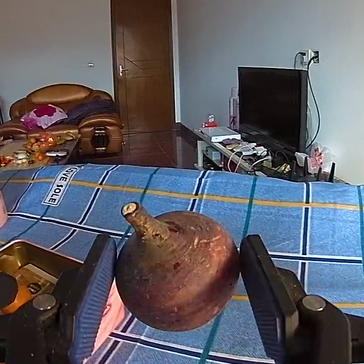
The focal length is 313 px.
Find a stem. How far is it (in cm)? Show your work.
Location: (149, 226)
Endpoints: (122, 207), (165, 240)
Span in the image = √((165 − 122)² + (240 − 207)²) = 54 px
Actual span ≈ 1.9 cm
Depth = focal length × actual span / span in the image = 313 × 1.9 / 54 = 11.0 cm
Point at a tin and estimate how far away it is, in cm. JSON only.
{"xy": [19, 253], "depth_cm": 32.3}
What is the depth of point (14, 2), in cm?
357.0
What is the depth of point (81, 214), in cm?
45.1
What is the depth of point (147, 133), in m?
4.568
